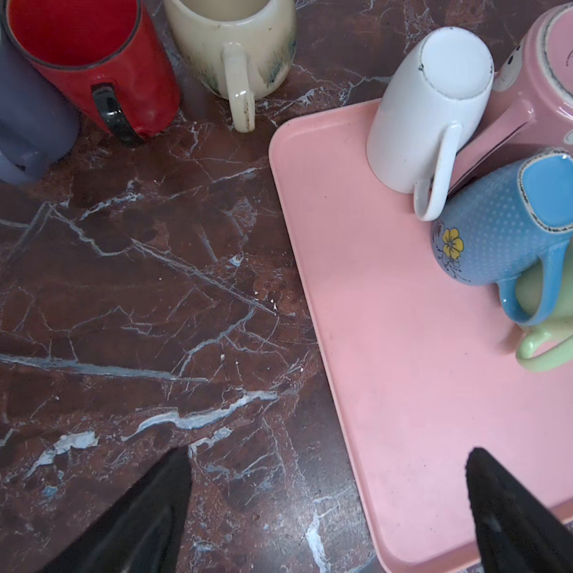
If the next step is grabbing the white mug @ (434,100), which way, left or right in the camera image, should the gripper head? Right
Starting from the middle of the photo, should the arm slide left or right to touch the blue mug @ (510,221)? Right
